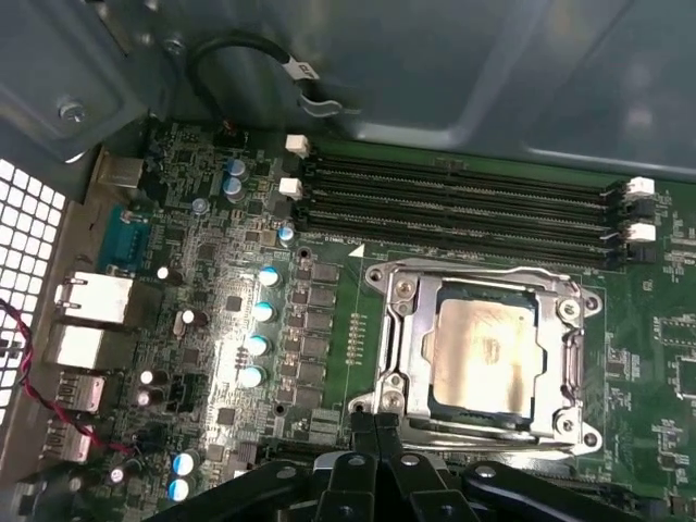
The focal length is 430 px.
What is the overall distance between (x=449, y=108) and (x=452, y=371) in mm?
106

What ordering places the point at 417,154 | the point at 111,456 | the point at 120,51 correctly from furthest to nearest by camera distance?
the point at 417,154 > the point at 111,456 > the point at 120,51

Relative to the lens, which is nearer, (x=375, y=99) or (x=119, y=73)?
(x=119, y=73)

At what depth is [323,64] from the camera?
6.33 inches

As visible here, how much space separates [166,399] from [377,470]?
9.9 cm

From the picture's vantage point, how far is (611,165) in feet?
0.636

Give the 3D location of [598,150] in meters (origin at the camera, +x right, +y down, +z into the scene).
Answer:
(0.110, -0.050, 0.186)

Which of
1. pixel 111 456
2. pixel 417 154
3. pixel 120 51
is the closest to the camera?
pixel 120 51

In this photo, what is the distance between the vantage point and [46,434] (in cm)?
15.7

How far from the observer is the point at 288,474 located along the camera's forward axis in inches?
4.16

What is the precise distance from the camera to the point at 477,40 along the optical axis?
13.7cm

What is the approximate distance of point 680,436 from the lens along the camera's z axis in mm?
174

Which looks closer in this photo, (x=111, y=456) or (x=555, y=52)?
(x=555, y=52)

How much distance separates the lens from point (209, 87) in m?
0.175

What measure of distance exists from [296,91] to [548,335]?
0.143 m

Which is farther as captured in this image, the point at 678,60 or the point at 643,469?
the point at 643,469

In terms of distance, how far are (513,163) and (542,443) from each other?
12.1 centimetres

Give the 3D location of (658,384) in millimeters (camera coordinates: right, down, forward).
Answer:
(131, 50, 179)

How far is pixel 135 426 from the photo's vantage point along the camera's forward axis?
0.171 meters

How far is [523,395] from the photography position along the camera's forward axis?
170mm

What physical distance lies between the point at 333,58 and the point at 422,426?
0.146 meters

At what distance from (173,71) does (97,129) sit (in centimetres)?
3.8

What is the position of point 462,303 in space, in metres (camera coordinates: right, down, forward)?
(0.048, 0.016, 0.177)
